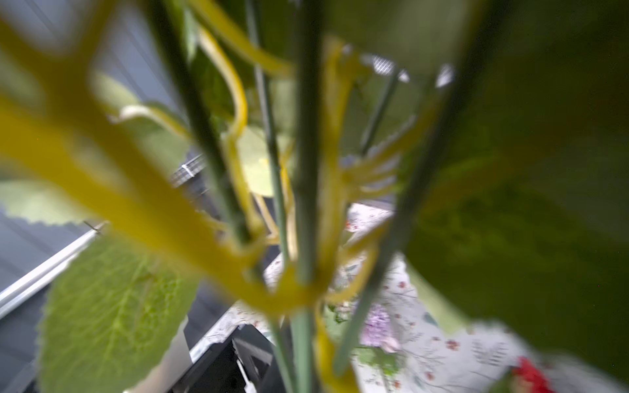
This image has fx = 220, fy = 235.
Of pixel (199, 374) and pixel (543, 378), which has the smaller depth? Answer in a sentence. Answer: For pixel (199, 374) versus pixel (543, 378), closer to the camera is pixel (199, 374).
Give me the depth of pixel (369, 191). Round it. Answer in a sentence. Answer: The distance from the camera to pixel (369, 191) is 3 inches.
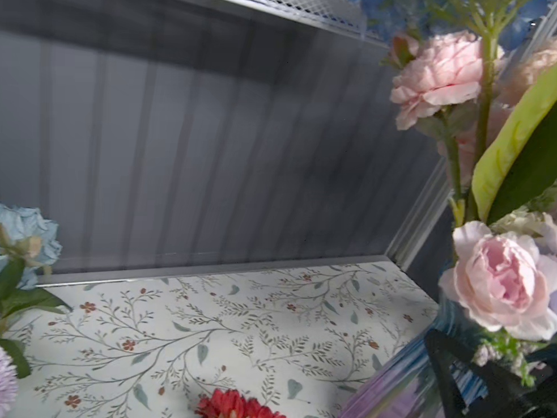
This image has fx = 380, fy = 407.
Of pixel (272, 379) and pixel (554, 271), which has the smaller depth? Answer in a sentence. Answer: For pixel (272, 379) versus pixel (554, 271), closer to the camera is pixel (554, 271).
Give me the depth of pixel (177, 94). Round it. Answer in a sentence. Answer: The distance from the camera to pixel (177, 94) is 18 inches.
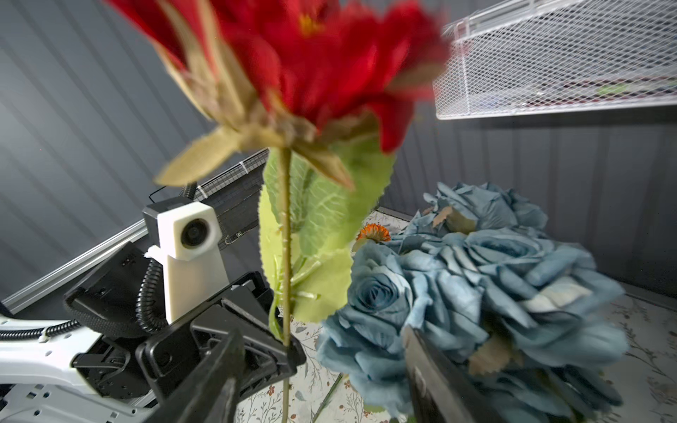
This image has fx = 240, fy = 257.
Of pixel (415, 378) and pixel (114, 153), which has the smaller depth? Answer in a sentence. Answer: For pixel (415, 378) versus pixel (114, 153), closer to the camera is pixel (415, 378).
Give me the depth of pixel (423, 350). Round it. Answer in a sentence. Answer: The distance from the camera to pixel (423, 350) is 3 inches.
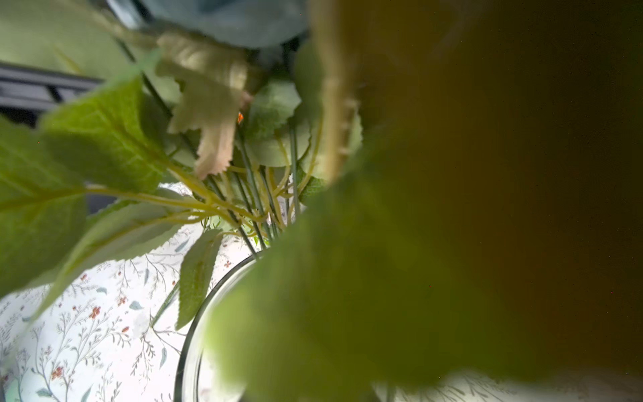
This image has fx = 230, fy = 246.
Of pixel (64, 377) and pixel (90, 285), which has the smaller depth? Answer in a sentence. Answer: For pixel (64, 377) versus pixel (90, 285), closer to the camera is pixel (64, 377).
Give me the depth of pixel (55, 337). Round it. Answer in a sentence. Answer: The distance from the camera to pixel (55, 337) is 14 inches.
